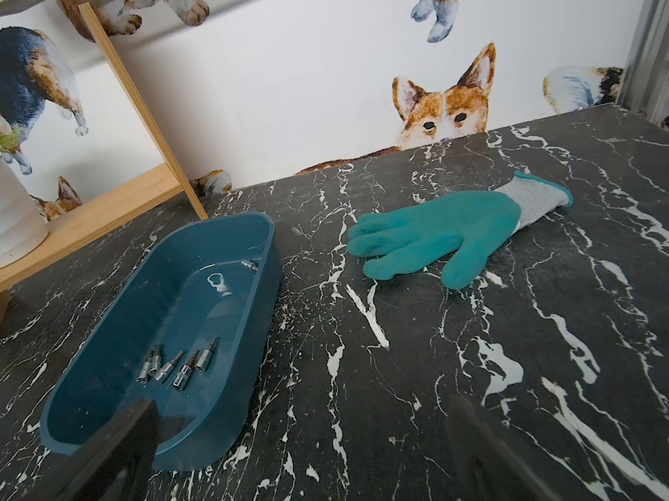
the green glove @ [468, 223] left-right relation to gripper: right
fingertip approach distance the dark teal storage box @ [190, 297]: 25.4 cm
the dark teal storage box @ [190, 297] horizontal side vs hand: left
the green glove @ [468, 223] forward separation from the gripper tips along the gripper's axis: 23.0 cm
